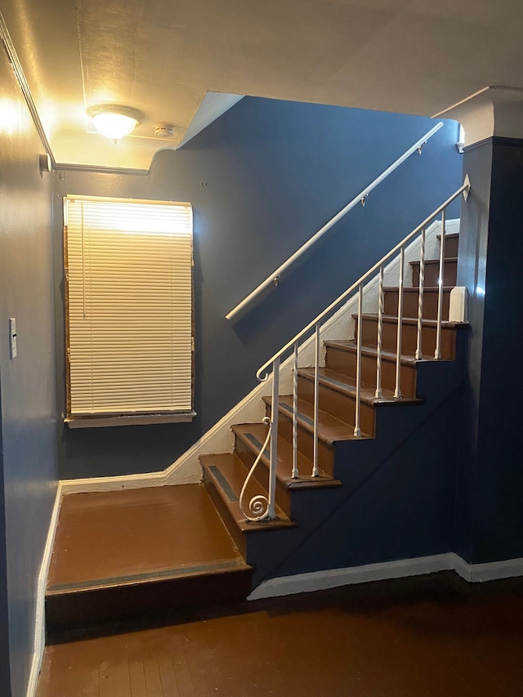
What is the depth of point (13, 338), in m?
1.599
